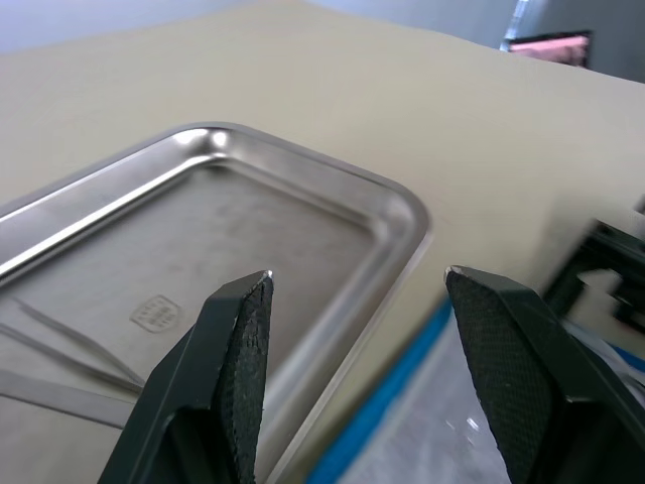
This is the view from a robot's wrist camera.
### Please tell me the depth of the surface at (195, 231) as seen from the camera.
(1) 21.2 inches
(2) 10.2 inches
(2) 10.2 inches

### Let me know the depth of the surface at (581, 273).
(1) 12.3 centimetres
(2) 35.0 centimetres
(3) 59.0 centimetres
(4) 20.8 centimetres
(4) 20.8 centimetres

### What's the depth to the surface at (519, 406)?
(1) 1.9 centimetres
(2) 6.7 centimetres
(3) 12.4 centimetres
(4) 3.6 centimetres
(2) 6.7 centimetres

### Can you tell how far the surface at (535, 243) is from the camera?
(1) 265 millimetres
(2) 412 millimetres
(1) 265 millimetres

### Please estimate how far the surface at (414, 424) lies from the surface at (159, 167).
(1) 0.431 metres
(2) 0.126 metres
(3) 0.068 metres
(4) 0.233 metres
(4) 0.233 metres

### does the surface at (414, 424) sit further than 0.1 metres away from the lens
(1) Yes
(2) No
(1) Yes

